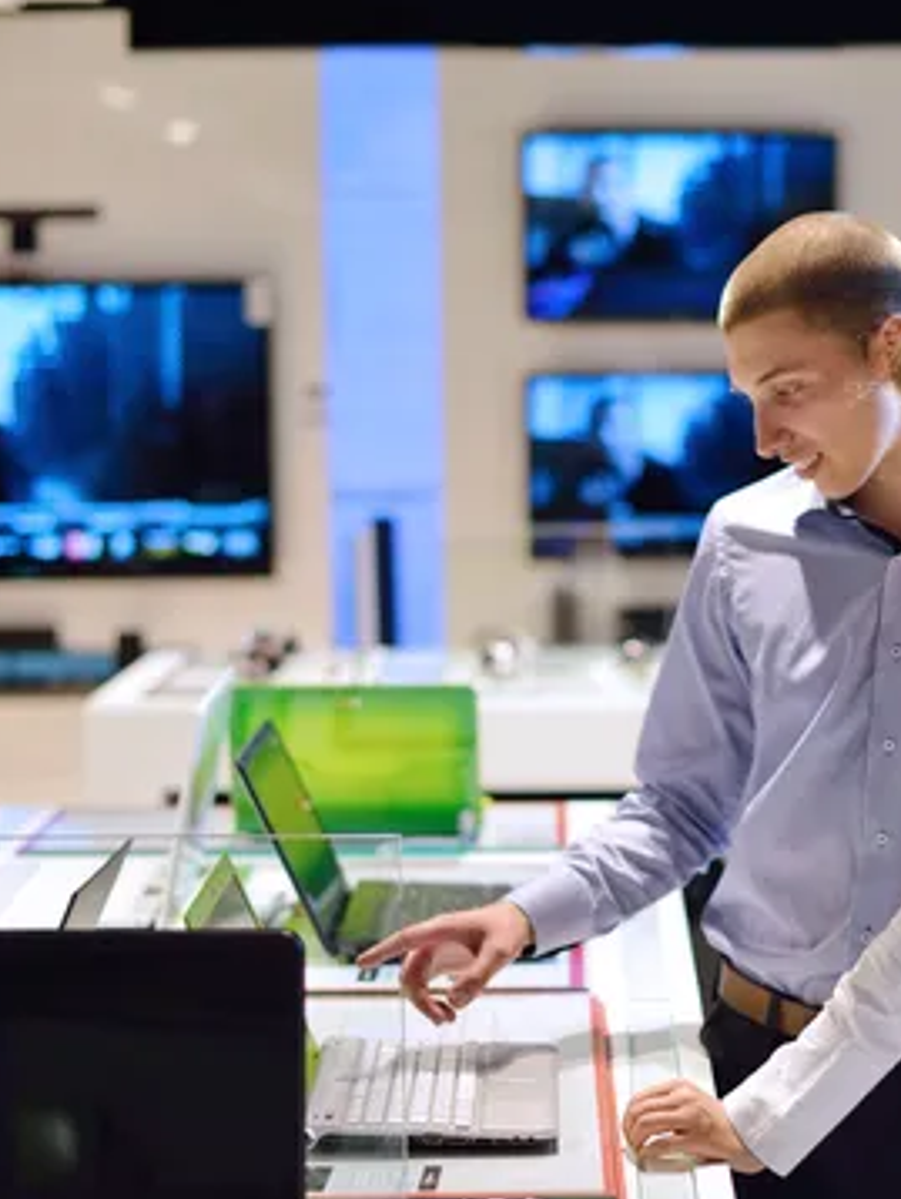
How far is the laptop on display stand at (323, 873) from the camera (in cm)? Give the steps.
Edge pixels: (253, 732), (494, 902)
True size ≈ 34.4 cm
Size in pixels = √((494 − 253)² + (902 − 732)²) = 295 px
Focal length ≈ 2220 px
Depth = focal length × true size / size in pixels = 2220 × 34.4 / 295 = 258.9 cm
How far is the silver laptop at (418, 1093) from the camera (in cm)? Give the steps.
Edge pixels: (309, 1093), (559, 1093)
True size ≈ 22.5 cm
Size in pixels = 559 − 309 = 250 px
Depth = focal length × true size / size in pixels = 2220 × 22.5 / 250 = 199.8 cm
